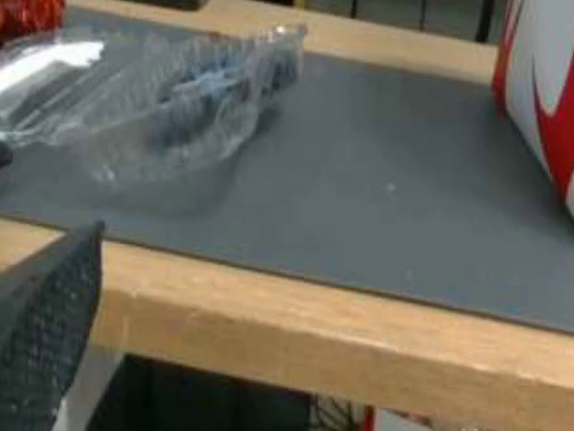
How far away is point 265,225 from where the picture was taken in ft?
1.024

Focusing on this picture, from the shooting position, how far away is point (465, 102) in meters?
0.558

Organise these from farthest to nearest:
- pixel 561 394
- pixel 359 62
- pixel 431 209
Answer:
pixel 359 62 → pixel 431 209 → pixel 561 394

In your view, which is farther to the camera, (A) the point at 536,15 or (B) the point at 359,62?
(B) the point at 359,62

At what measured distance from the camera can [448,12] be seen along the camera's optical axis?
2703 mm

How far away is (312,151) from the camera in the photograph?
1.327 feet

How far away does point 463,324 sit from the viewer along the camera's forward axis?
0.870 feet

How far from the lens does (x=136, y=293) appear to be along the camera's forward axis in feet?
0.835

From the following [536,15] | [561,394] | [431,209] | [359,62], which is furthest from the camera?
[359,62]

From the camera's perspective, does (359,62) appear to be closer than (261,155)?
No

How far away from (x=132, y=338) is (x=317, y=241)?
9.7 centimetres

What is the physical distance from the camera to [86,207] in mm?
302

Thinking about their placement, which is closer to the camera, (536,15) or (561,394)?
(561,394)

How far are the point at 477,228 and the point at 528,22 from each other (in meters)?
0.168

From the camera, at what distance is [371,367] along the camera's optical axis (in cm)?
24.7

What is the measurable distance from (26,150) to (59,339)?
26.8 centimetres

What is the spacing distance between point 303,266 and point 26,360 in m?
0.200

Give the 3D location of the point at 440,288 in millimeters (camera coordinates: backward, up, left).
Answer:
(-284, -25, -71)

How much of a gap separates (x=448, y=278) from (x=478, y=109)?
0.941 ft

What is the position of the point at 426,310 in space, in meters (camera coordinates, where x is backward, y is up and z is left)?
(-0.269, -0.031, -0.061)

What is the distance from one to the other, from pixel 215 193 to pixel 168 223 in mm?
40

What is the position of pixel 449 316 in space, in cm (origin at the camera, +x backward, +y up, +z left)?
(-26.7, -3.3, -7.0)

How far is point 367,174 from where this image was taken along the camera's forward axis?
384mm
